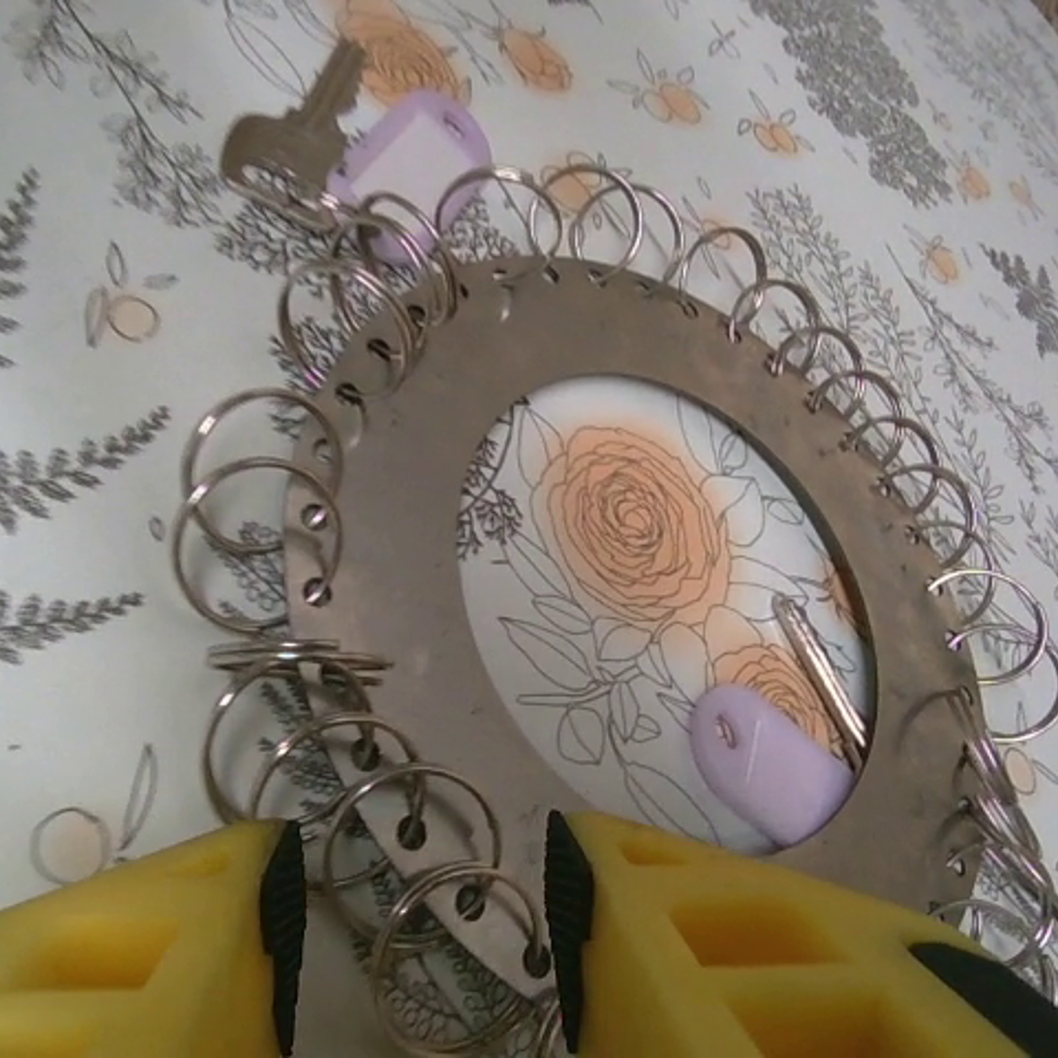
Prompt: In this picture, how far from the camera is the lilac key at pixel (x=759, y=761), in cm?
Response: ~14.3 centimeters

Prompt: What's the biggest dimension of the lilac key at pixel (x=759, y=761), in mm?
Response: ~31 millimeters

